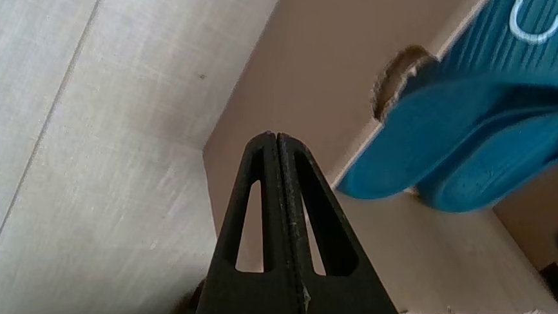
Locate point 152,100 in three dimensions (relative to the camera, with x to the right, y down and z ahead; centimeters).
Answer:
(-8.5, -3.7, 27.1)

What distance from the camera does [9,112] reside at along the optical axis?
0.818 feet

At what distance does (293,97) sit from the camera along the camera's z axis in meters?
0.215

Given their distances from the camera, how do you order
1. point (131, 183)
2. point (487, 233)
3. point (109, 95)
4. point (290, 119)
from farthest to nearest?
1. point (487, 233)
2. point (131, 183)
3. point (109, 95)
4. point (290, 119)

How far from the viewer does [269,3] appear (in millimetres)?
248

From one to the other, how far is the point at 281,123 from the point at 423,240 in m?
0.174

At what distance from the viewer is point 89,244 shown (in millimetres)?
353

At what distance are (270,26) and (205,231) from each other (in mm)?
204

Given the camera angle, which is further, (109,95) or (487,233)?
(487,233)

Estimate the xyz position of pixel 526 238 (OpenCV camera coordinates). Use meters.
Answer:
(0.216, 0.071, 0.387)

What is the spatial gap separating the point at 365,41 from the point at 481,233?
0.879ft

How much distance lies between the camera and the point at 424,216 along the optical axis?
35.3 cm

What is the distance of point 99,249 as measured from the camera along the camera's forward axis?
14.22 inches

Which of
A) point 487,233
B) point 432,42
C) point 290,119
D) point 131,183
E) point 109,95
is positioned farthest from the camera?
point 487,233

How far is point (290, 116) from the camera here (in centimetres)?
21.4

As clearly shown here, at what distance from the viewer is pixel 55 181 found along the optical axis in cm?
29.6

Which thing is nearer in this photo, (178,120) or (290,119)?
(290,119)

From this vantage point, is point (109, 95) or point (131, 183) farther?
point (131, 183)

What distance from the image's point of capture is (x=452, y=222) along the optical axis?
368mm

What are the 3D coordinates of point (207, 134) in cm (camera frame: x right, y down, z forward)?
(-5.3, -1.7, 30.2)

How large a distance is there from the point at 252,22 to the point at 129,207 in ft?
0.593

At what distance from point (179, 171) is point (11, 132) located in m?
0.118

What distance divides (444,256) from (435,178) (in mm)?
61
